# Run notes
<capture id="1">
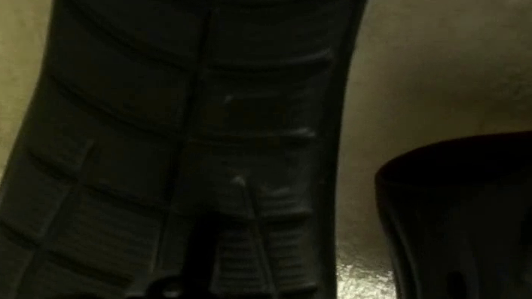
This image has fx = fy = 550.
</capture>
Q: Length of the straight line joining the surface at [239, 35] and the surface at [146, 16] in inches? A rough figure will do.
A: 1 inch
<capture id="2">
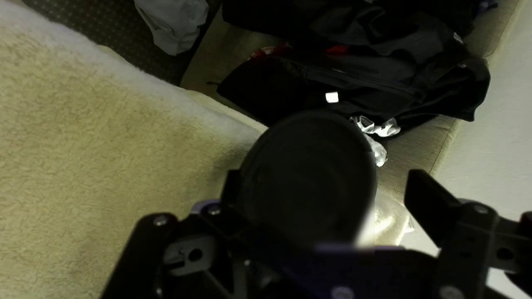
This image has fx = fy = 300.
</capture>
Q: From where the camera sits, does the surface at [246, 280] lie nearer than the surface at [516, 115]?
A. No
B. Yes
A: B
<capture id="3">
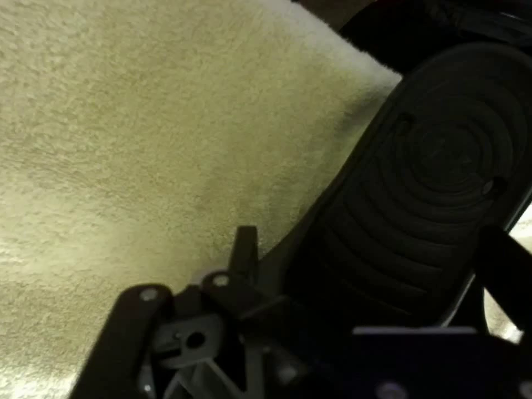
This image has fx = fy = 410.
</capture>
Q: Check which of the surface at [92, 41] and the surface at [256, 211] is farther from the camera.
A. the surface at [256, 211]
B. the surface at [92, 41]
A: A
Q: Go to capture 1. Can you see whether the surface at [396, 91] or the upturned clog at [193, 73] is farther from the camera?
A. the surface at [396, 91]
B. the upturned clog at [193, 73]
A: A
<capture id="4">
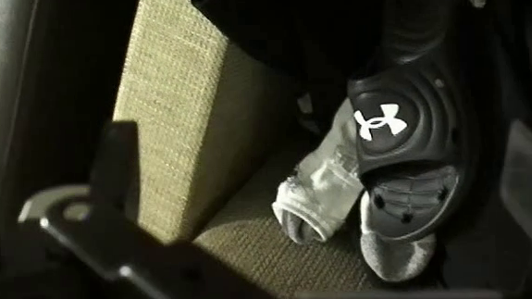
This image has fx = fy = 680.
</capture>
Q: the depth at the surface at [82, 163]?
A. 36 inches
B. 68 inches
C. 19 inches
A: A
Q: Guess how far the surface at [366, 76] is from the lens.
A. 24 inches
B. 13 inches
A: A
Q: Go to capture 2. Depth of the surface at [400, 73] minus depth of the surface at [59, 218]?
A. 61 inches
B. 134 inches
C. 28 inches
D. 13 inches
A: C
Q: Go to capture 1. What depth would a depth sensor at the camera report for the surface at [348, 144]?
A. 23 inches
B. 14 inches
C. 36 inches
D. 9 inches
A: D
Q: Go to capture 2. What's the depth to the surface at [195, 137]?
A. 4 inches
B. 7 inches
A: B
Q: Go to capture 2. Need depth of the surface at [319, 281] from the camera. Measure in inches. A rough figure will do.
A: 3 inches
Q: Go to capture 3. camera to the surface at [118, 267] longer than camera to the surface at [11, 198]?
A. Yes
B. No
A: A
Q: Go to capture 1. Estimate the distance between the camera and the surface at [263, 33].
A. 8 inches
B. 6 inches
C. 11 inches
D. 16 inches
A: B
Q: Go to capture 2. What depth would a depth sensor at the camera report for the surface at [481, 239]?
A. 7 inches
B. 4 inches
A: B
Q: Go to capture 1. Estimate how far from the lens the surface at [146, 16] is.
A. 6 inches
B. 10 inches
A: A
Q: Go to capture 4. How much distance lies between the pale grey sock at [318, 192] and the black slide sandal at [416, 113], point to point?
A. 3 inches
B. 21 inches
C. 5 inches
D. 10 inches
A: C
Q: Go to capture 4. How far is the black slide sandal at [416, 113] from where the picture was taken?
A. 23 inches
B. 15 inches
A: A
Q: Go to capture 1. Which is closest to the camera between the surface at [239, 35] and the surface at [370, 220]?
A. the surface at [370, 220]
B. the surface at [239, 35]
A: B
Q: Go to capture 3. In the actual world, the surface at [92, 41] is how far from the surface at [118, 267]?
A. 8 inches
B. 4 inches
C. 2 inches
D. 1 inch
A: B
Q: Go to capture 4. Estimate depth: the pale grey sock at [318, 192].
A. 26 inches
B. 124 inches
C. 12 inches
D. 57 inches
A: A
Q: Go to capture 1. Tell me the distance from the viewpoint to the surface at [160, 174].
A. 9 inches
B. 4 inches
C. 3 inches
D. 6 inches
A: D
